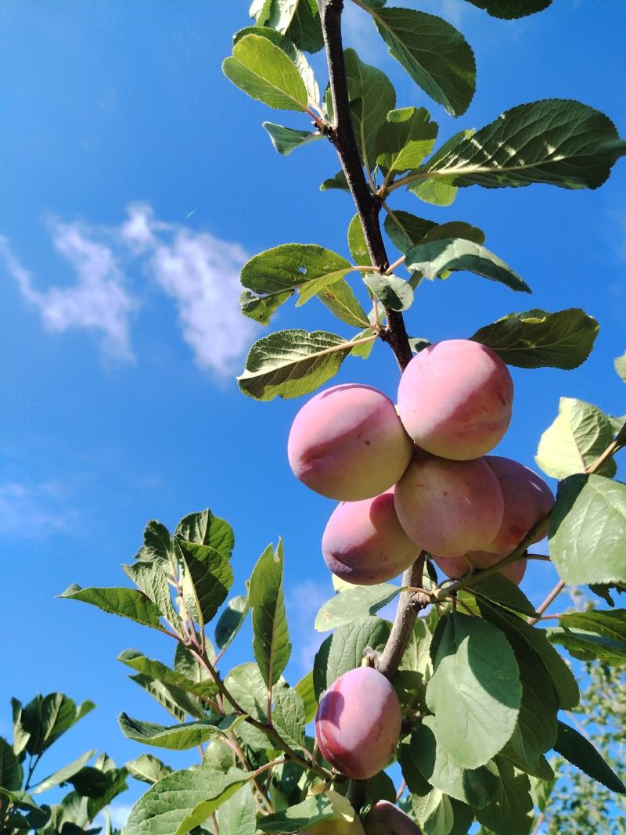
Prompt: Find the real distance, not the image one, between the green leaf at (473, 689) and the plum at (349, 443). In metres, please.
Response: 0.100 m

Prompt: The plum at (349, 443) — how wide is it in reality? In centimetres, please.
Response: 4.6 cm

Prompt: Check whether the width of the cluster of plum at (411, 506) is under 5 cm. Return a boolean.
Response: false

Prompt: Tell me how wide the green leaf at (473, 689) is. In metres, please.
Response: 0.034 m

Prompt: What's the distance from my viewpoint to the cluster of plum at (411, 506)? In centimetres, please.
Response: 34.8 cm

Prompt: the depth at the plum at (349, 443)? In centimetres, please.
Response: 34.7 cm

